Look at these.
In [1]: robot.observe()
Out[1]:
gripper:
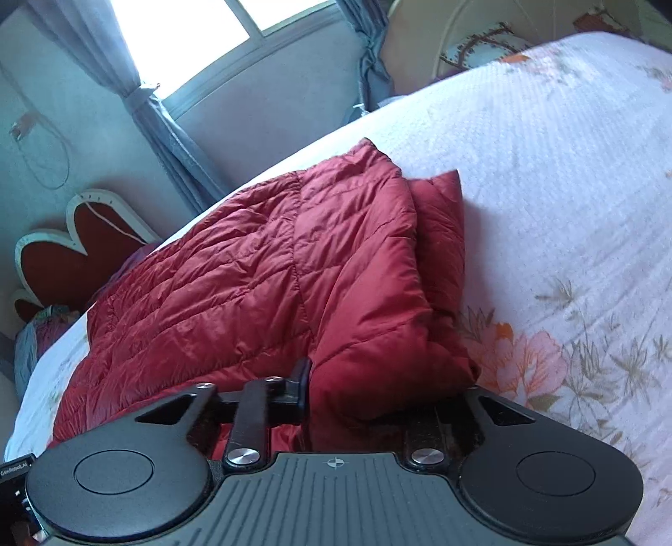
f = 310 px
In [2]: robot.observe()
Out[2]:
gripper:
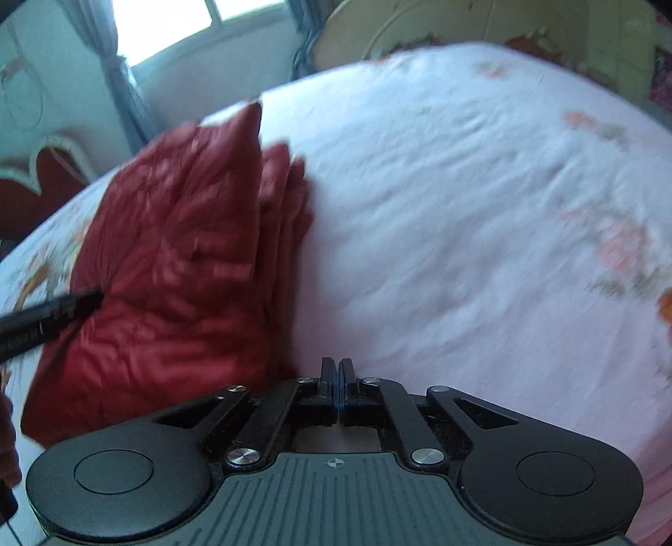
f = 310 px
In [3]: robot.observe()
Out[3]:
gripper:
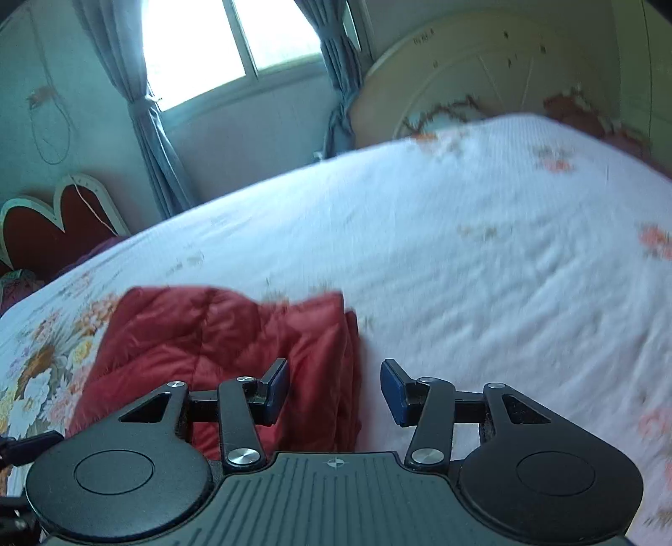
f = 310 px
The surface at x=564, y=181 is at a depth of 38.4 centimetres.
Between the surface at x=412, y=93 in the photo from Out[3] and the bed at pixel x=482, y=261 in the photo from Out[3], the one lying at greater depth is the surface at x=412, y=93 in the photo from Out[3].
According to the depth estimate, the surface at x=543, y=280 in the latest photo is 25.7 centimetres from the camera.
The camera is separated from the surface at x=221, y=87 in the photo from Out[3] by 113.7 centimetres.
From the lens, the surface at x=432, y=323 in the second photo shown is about 18.6 centimetres away.
